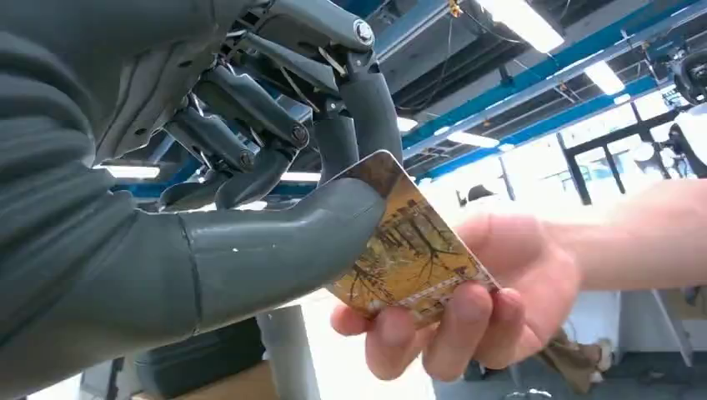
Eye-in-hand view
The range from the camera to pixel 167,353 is 63.1 centimetres.
